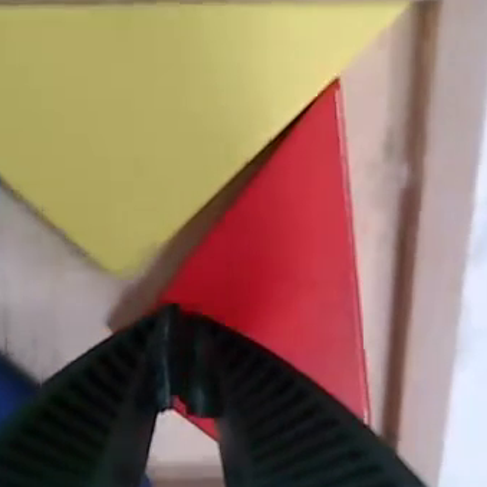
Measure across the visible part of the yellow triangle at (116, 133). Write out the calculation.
True size ~ 5.0 cm
Endpoints: (115, 5), (119, 272)
Apparent size = sqrt((119 - 115)**2 + (272 - 5)**2) = 267 px
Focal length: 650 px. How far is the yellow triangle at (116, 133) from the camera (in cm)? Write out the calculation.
Depth = focal length * true size / apparent size = 650 * 5.0 / 267 = 12.2 cm
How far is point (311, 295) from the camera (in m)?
0.129
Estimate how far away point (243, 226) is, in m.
0.124
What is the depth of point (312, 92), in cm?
11.3
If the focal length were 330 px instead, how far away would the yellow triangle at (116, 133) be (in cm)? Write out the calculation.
Depth = focal length * true size / apparent size = 330 * 5.0 / 267 = 6.2 cm
